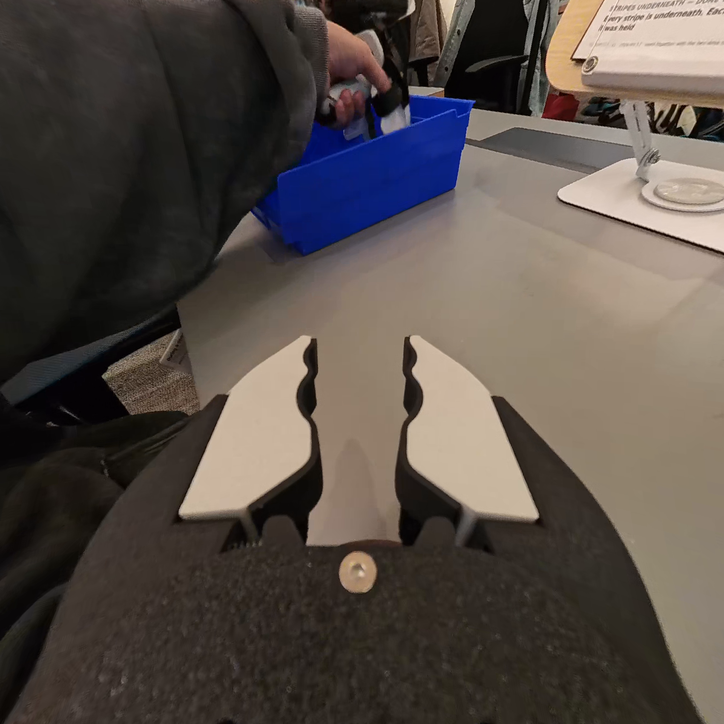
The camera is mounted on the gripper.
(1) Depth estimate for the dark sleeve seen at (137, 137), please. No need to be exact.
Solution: Approximately 23cm
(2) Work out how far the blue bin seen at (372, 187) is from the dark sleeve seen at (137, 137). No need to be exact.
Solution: Approximately 25cm
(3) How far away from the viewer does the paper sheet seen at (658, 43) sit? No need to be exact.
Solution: Approximately 26cm
